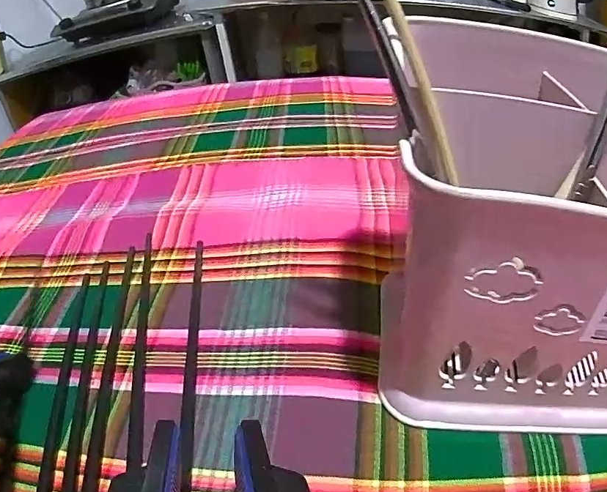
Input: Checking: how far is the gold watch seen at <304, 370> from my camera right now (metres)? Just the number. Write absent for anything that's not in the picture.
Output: absent
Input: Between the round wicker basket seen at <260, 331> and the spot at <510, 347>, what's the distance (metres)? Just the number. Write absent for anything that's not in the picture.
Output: absent
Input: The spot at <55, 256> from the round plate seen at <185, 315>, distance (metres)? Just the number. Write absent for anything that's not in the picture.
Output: absent
Input: Estimate the distance from the camera to the basket seen at <536, 301>. Report lengths in metres. Just the number. Write absent for anything that's not in the picture.
Output: 0.134
